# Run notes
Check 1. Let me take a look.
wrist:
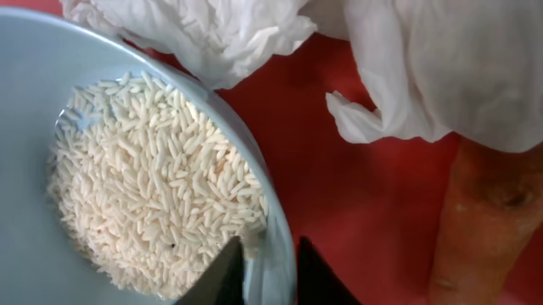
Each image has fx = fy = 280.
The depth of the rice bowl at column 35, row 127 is 4.1 inches.
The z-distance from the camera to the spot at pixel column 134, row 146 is 3.8 inches.
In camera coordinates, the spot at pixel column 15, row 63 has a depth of 3.5 inches.
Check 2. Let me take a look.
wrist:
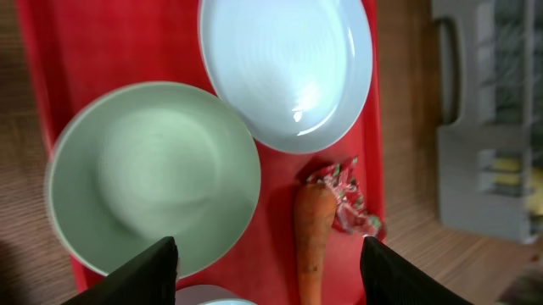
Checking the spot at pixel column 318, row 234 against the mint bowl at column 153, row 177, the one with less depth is the mint bowl at column 153, row 177.
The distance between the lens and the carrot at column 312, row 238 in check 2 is 9.8 inches.
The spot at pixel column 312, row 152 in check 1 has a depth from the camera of 4.0 inches.
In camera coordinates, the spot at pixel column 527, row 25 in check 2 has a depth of 12.3 inches.
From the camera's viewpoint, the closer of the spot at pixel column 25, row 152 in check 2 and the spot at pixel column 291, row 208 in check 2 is the spot at pixel column 25, row 152 in check 2.
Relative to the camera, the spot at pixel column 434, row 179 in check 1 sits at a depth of 3.9 inches.
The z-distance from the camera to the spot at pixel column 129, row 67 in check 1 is 3.7 inches.
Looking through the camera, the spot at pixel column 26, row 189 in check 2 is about 6.5 inches away.
